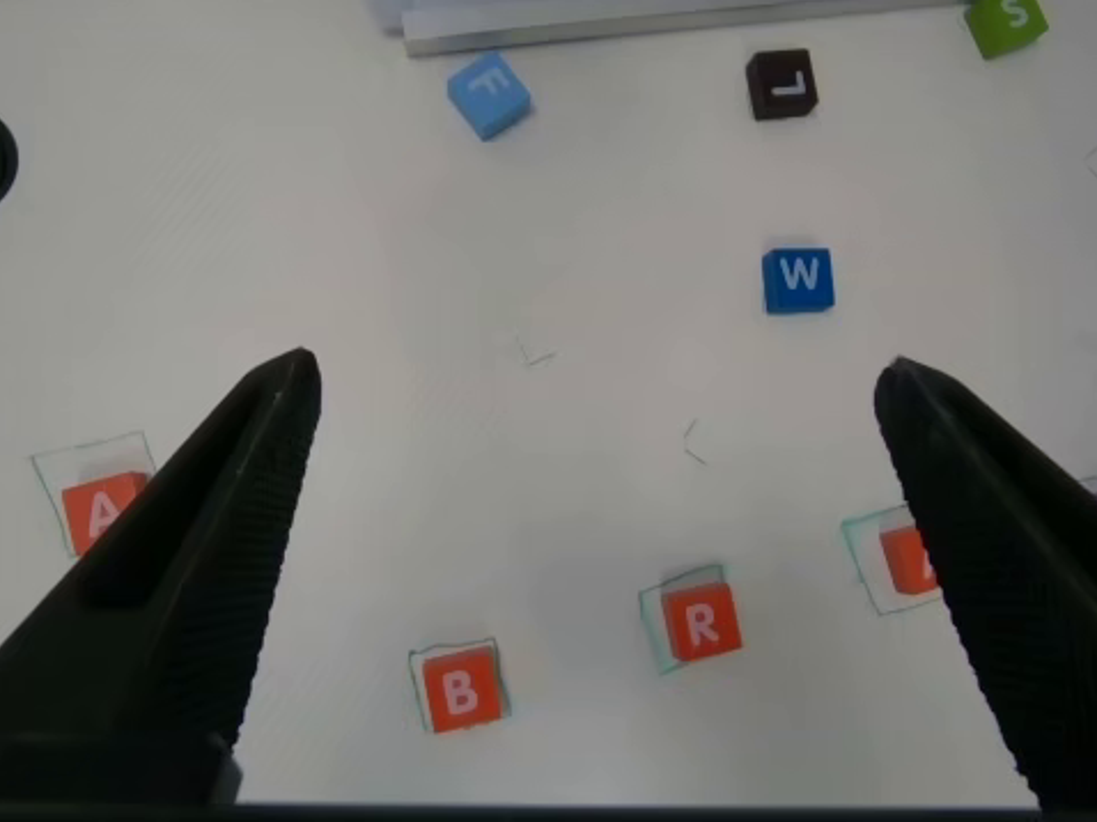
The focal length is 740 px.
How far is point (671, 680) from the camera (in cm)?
34.3
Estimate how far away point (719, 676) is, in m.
0.346
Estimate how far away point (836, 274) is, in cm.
37.9
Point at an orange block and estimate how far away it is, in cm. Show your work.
Location: (464, 694)
Edges: (456, 654), (470, 724)
Apparent span = √((470 - 456)² + (724 - 654)²) = 71 px
True span ≈ 3.0 cm
Depth = focal length × true span / apparent span = 740 × 3.0 / 71 = 31.3 cm
